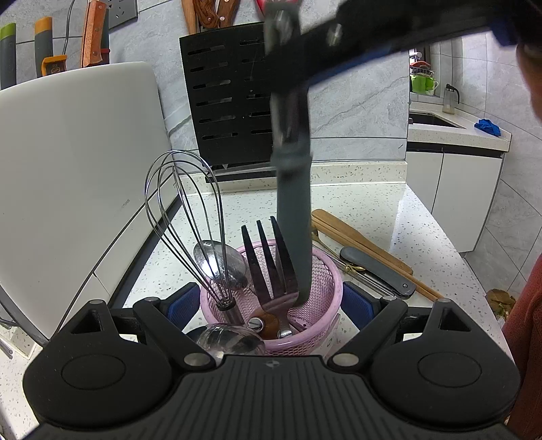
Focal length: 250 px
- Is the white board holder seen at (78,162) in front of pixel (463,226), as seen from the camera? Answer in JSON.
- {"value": true}
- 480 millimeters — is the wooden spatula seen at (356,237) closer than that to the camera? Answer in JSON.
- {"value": true}
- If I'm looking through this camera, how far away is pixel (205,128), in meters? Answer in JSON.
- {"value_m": 0.367}
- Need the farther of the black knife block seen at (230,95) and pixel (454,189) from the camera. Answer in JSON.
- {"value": "pixel (454,189)"}
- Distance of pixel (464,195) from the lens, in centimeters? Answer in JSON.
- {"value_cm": 97.8}
